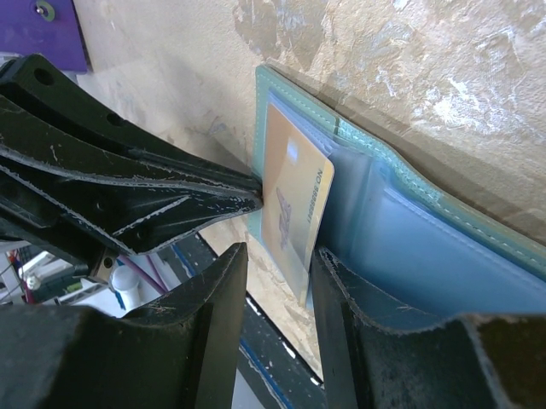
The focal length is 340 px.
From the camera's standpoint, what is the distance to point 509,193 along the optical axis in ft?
0.287

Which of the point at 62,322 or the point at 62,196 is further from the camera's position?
the point at 62,196

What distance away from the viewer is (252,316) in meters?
0.261

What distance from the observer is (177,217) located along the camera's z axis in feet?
0.614

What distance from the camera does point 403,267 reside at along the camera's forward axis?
113mm

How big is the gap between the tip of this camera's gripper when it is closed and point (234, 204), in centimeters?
4.1

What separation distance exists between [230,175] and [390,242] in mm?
90

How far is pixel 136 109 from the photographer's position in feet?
1.110

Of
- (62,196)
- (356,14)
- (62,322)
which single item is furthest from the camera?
(62,196)

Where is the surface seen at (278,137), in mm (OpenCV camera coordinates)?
(-1, -31, 144)

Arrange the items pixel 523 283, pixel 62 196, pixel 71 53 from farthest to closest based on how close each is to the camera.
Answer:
pixel 71 53, pixel 62 196, pixel 523 283

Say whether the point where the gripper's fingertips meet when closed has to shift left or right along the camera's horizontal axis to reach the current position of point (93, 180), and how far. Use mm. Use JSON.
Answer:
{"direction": "left", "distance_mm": 80}

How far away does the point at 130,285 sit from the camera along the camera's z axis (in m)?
0.656

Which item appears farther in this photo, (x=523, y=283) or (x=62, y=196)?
(x=62, y=196)

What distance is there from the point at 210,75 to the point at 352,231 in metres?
0.129

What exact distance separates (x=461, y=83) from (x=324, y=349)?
0.085m

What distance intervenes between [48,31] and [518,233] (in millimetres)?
510

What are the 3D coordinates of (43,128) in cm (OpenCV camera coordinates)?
(-9.8, -3.4, 13.7)

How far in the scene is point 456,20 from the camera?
0.084m

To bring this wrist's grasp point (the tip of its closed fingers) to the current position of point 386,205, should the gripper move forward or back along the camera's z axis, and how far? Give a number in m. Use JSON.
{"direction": "back", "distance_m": 0.038}

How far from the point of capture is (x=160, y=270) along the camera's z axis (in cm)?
47.0

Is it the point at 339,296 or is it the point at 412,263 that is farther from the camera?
the point at 412,263

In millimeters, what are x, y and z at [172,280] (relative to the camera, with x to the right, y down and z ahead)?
(-139, 92, 435)

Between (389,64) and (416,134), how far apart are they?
23mm

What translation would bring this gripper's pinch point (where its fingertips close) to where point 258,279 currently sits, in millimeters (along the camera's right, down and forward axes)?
(-14, 31, 86)

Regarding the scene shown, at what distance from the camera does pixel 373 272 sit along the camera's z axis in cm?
12.4
